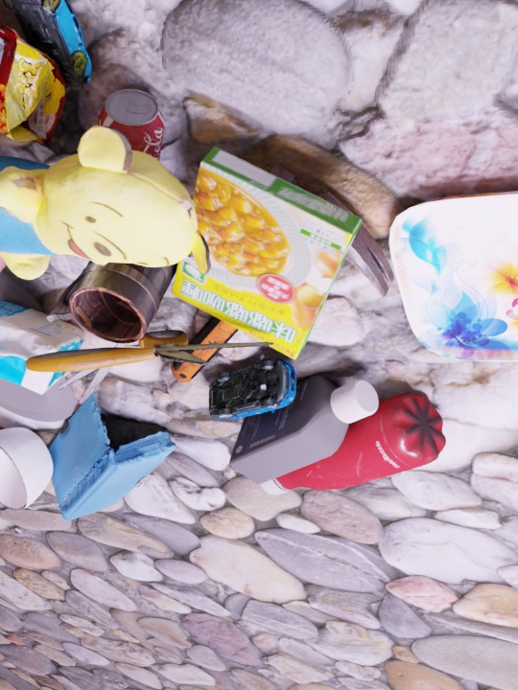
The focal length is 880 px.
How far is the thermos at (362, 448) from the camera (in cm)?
94.3
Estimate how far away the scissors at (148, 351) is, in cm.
81.0
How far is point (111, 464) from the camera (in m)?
1.13
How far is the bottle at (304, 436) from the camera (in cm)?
91.1
